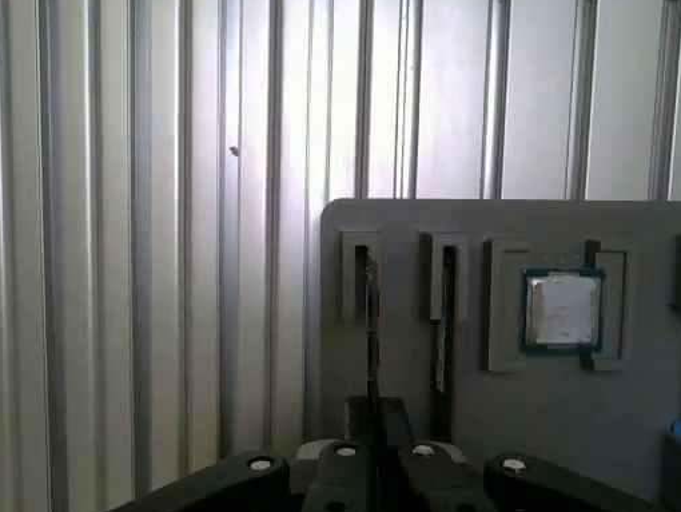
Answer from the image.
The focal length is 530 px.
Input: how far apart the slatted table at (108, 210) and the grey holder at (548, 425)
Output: About 22.4 centimetres, straight-line.
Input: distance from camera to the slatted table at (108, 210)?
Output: Roughly 23.6 centimetres from the viewpoint.
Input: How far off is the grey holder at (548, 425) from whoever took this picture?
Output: About 24.2 centimetres from the camera.
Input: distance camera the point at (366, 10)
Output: Estimated at 23.5 centimetres.
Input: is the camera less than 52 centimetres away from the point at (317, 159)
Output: Yes
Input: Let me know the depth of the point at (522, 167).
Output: The depth is 24.1 centimetres.
